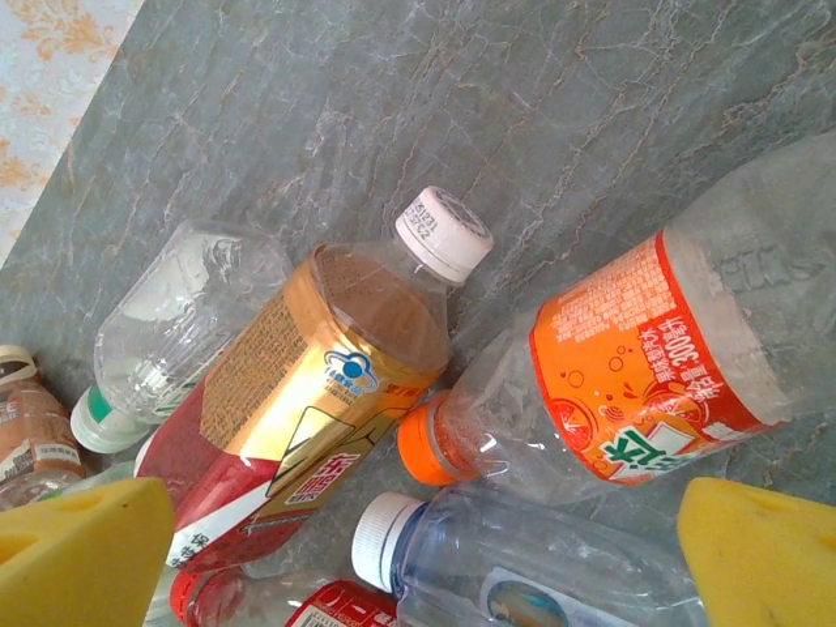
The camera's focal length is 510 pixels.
> If I poke the right side of the orange-capped bottle at pixel (627, 379), as seen in the image, does it move closer to the white cap at pixel (444, 237)?
yes
> Which word wrongly describes where the orange-capped bottle at pixel (627, 379) is relative to the white cap at pixel (444, 237), right or left?
left
